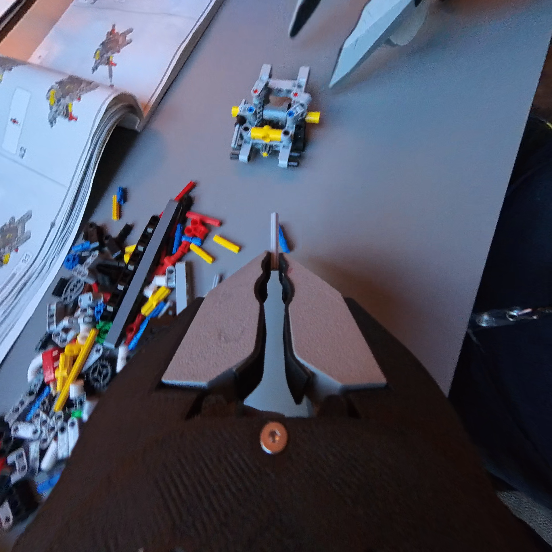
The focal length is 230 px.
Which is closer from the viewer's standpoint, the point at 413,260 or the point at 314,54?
the point at 413,260

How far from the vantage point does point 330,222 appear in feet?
0.575

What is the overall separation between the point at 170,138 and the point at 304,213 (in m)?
0.150

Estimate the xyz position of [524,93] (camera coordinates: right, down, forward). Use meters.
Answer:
(0.192, -0.141, 0.179)

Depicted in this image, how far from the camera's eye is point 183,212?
19.0 centimetres

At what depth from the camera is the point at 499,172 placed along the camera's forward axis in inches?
6.56

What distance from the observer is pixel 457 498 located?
4.2cm

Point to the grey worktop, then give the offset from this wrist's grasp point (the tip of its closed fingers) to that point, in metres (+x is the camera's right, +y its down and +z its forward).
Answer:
[388,194], offset (0.085, -0.047, 0.022)

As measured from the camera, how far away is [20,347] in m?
0.184

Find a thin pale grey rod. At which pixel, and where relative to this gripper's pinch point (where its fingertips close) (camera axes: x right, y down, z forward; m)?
(274, 233), offset (-0.001, -0.012, -0.010)

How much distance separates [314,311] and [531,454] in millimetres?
249

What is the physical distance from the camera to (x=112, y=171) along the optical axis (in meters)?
0.217

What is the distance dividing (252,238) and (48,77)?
0.236 m

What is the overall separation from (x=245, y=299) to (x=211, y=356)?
0.092 feet

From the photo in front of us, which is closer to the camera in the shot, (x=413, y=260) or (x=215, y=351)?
(x=215, y=351)

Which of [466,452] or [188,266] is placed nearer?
[466,452]

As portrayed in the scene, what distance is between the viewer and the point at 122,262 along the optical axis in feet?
0.607

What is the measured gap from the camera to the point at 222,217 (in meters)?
0.189

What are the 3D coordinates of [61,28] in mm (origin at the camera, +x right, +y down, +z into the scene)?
(-254, -293, 275)
